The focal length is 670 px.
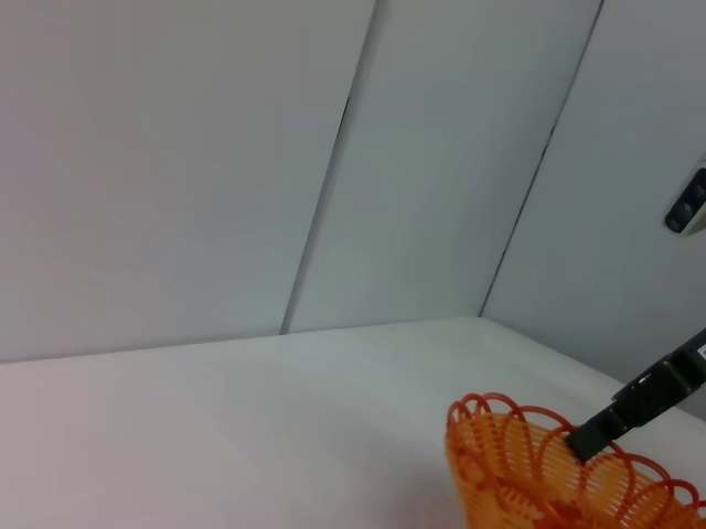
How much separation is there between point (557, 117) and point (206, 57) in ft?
1.810

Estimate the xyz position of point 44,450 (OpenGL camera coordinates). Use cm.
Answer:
(-15.0, -9.1, -33.8)

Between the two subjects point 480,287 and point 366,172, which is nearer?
point 366,172

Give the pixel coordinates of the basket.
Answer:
(556, 467)

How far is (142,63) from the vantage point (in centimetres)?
40.0

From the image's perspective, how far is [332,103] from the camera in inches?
20.90

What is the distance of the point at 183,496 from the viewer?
1.100 ft

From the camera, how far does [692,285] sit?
31.10 inches

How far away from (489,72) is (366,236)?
0.212 m

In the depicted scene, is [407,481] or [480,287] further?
[480,287]

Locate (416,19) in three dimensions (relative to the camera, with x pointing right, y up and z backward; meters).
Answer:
(0.059, 0.208, -0.565)

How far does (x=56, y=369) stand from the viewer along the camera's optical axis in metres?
0.418

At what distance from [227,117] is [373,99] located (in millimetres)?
152

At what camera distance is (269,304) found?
57.8cm

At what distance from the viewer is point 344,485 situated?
0.390 metres

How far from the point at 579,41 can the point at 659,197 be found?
0.209 meters

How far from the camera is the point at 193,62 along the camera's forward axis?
1.395 feet

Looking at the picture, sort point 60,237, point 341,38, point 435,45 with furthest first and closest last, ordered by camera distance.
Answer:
point 435,45
point 341,38
point 60,237
